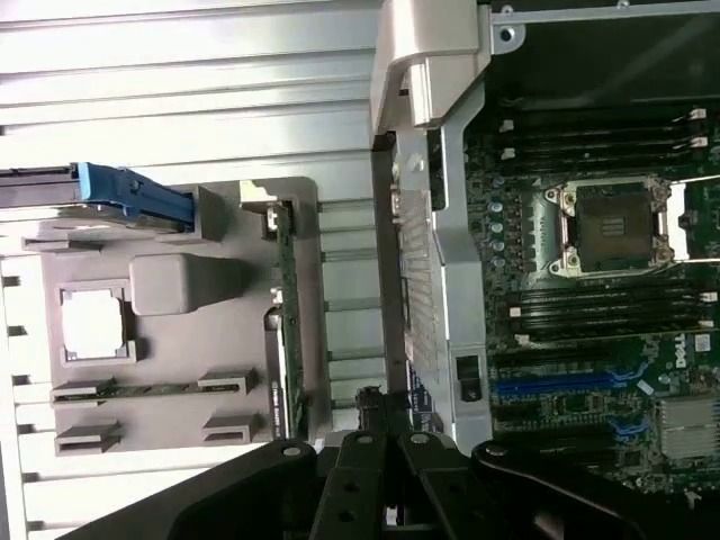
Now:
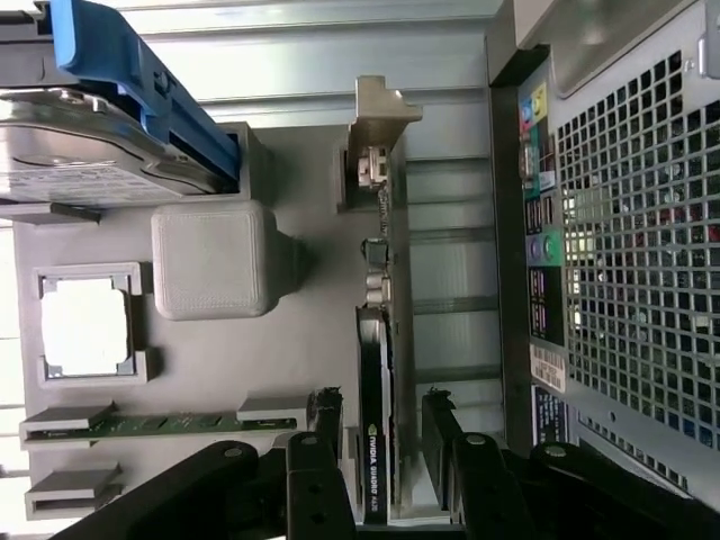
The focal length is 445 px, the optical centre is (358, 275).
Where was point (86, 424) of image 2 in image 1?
[94, 391]
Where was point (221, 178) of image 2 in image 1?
[181, 223]
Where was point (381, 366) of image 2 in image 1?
[278, 344]
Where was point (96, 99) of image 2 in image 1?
[99, 206]
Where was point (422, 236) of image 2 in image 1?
[333, 255]
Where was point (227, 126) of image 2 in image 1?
[186, 187]
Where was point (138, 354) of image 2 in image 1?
[130, 343]
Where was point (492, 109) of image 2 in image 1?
[374, 166]
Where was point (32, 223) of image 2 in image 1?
[54, 252]
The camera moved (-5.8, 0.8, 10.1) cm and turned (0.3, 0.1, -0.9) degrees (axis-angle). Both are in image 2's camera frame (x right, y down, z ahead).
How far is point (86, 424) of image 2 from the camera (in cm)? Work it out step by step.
In image 1: (94, 391)
Lens distortion: small
Corrected for the turn = (94, 391) rotated by (-0.3, -0.1, 0.9) degrees = (91, 389)
Parallax in y = 389 - 424 = -35 px
Pixels from centre = 389 - 275 = 114 px
Depth = (focal length * move down - pixels from centre * move ahead) / parallax = (445 * 0.8 - 114 * 10.1) / (-35) = (356 - 1151.4) / (-35) = -795.4 / (-35) = 22.7 cm
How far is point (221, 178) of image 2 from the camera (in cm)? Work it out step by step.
In image 1: (181, 223)
Lens distortion: small
Corrected for the turn = (181, 223) rotated by (-0.3, -0.1, 0.9) degrees = (181, 223)
Parallax in y = 223 - 178 = 45 px
Pixels from centre = 223 - 275 = -52 px
Depth = (focal length * move down - pixels from centre * move ahead) / parallax = (445 * 0.8 - (-52) * 10.1) / 45 = (356 - (-525.2)) / 45 = 881.2 / 45 = 19.6 cm
